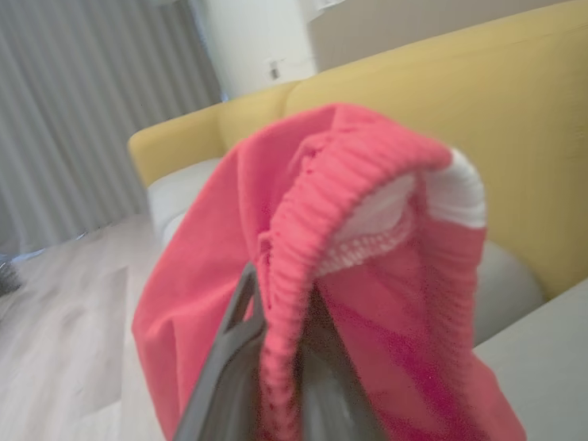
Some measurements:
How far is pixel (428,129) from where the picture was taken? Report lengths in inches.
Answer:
32.1 in
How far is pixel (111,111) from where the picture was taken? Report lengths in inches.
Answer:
121.8 in
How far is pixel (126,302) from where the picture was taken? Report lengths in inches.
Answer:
66.3 in
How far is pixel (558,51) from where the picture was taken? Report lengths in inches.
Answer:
21.9 in
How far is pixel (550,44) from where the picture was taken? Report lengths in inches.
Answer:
22.2 in
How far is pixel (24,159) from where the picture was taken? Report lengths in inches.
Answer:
114.8 in
